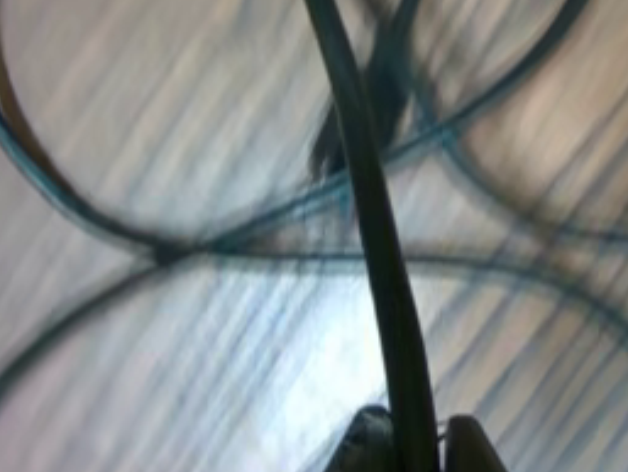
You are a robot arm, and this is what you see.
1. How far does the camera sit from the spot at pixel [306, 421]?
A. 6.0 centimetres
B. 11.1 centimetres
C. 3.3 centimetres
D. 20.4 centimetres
D.
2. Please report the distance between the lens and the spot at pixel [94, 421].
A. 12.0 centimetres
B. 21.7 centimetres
B.
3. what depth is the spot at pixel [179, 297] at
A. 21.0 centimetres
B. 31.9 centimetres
A.
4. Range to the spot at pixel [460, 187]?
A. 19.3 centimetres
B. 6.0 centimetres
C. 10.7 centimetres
A.
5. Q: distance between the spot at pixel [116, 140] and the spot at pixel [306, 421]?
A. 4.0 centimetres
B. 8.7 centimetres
B.
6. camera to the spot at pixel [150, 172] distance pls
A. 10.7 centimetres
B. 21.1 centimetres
B.
